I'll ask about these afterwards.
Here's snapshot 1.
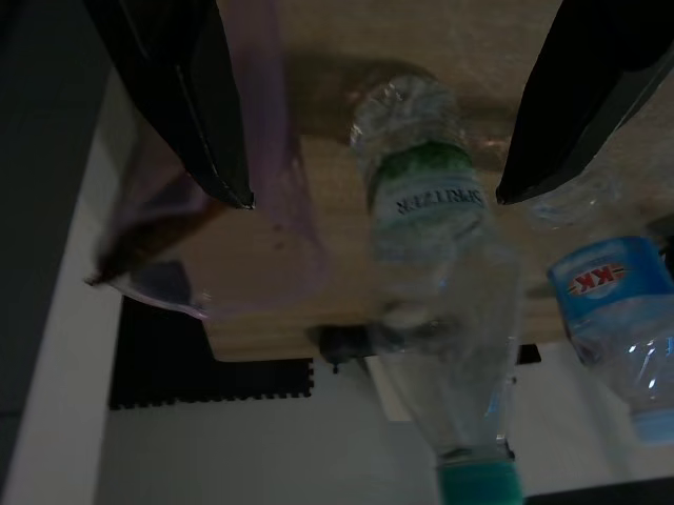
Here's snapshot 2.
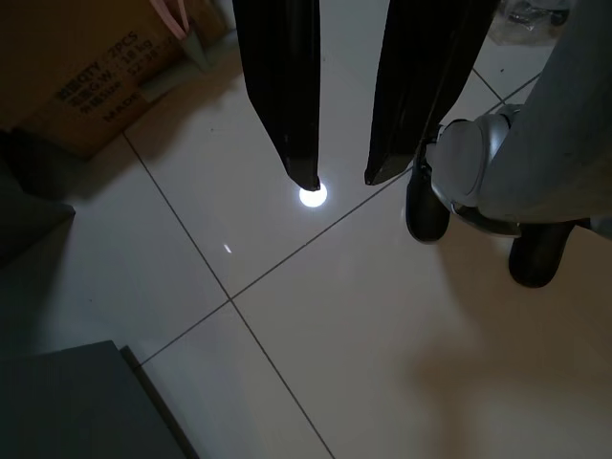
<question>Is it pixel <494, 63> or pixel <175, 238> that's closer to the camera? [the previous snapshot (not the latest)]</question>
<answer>Pixel <175, 238>.</answer>
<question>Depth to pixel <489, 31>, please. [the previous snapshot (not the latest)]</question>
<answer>21 centimetres.</answer>
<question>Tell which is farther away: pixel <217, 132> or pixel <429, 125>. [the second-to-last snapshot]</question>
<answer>Pixel <429, 125>.</answer>
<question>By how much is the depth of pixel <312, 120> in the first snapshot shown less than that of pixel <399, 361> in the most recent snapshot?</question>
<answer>35 centimetres.</answer>
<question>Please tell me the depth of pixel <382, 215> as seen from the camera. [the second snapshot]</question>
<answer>62 centimetres.</answer>
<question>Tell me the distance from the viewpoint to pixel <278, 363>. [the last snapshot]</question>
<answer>63 centimetres.</answer>
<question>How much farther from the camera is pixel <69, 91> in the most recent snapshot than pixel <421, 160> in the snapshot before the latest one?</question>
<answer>35 centimetres.</answer>
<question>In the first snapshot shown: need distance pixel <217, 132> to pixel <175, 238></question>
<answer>12 centimetres.</answer>
